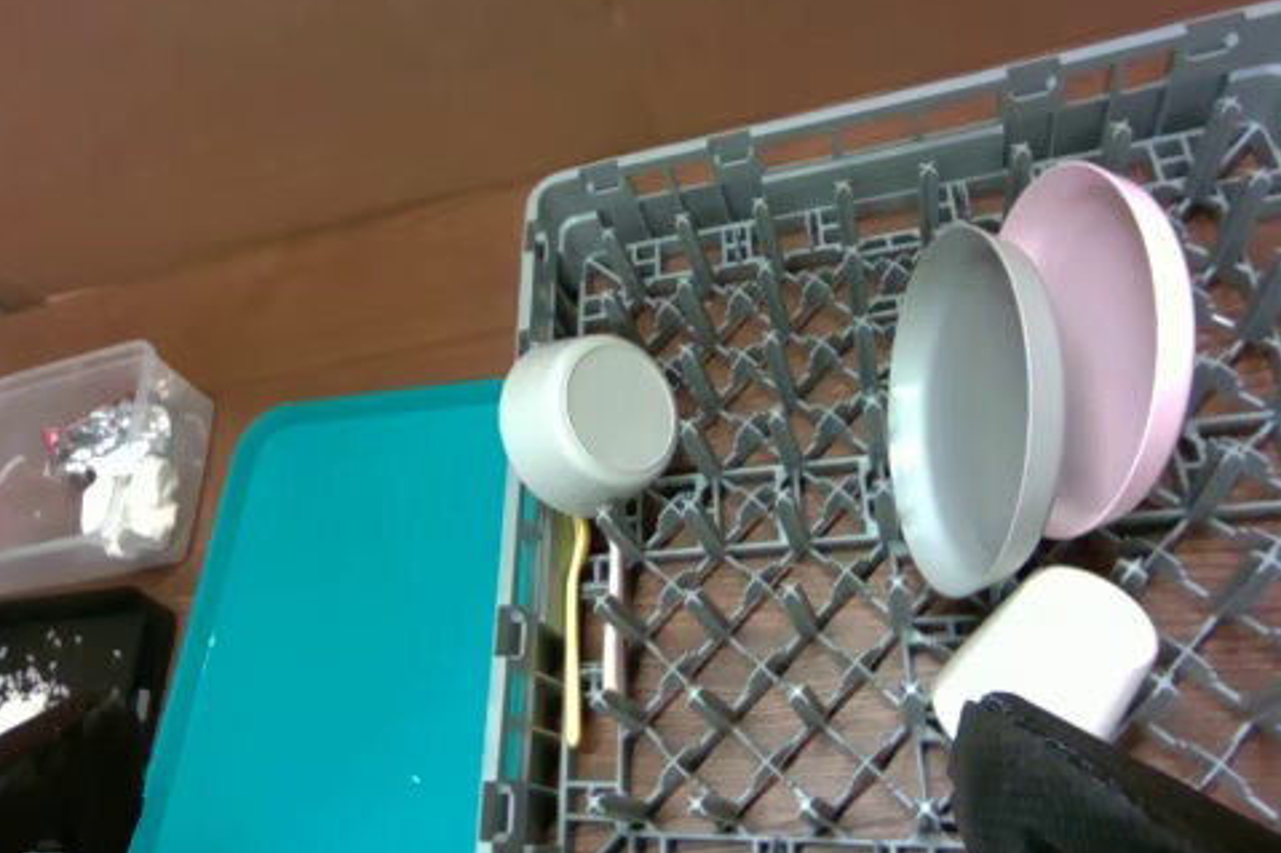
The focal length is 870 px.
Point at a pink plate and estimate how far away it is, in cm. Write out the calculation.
Pixel: (1084, 223)
Edge pixels: (1081, 163), (1133, 507)
Apparent size = sqrt((1133 - 1081)^2 + (507 - 163)^2) = 348 px
Real size: about 16.1 cm
Distance from the camera = focal length * real size / apparent size = 870 * 16.1 / 348 = 40.3 cm
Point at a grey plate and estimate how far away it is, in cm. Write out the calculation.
Pixel: (977, 364)
Edge pixels: (976, 228), (976, 589)
Apparent size = 589 - 228 = 361 px
Real size: about 17.3 cm
Distance from the camera = focal length * real size / apparent size = 870 * 17.3 / 361 = 41.7 cm
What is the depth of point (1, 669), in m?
0.77
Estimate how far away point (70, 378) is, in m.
0.79
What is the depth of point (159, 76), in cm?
73.4
